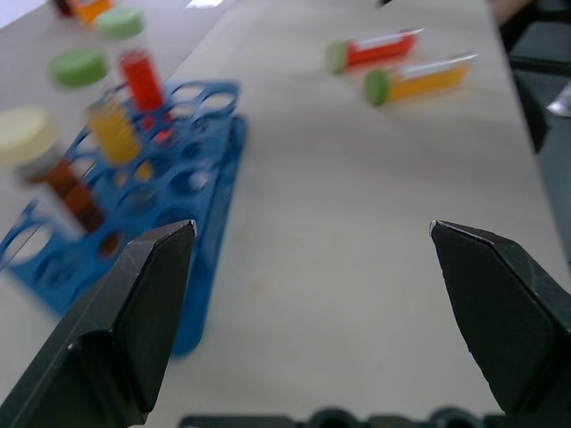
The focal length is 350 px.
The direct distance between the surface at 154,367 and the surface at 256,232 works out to 0.204 m.
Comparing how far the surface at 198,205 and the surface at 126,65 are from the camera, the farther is the surface at 126,65.
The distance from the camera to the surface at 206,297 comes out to 0.232 m.
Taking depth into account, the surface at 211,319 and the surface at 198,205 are 0.076 m apart.
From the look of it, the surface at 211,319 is 0.231 m from the camera.
